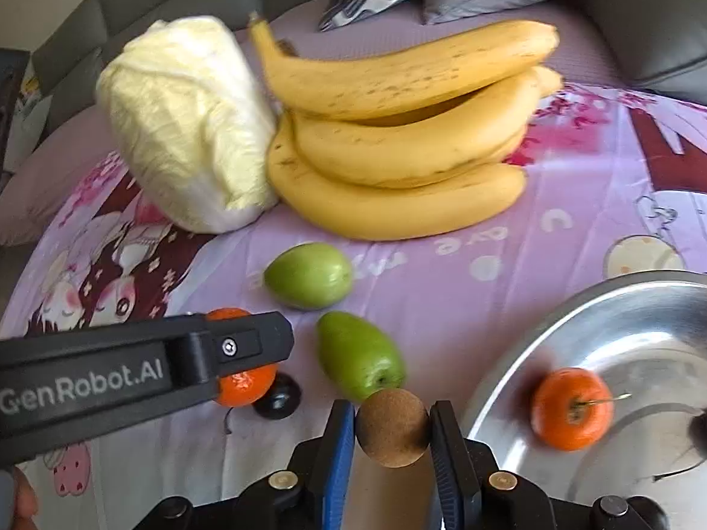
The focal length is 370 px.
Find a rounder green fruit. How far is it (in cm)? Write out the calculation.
Pixel: (308, 275)
Edge pixels: (272, 297), (348, 259)
Size in the image = √((348 - 272)² + (297 - 259)²) = 85 px
True size ≈ 5.0 cm
Distance = focal length × true size / size in the image = 370 × 5.0 / 85 = 21.8 cm
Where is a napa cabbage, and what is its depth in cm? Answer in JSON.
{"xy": [188, 128], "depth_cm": 16.5}
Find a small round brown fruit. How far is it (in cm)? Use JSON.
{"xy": [392, 428], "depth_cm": 11.2}
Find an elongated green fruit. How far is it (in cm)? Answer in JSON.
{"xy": [359, 355], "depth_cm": 17.0}
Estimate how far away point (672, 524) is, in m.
0.120
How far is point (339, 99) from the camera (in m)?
0.180
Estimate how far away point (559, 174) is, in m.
0.230
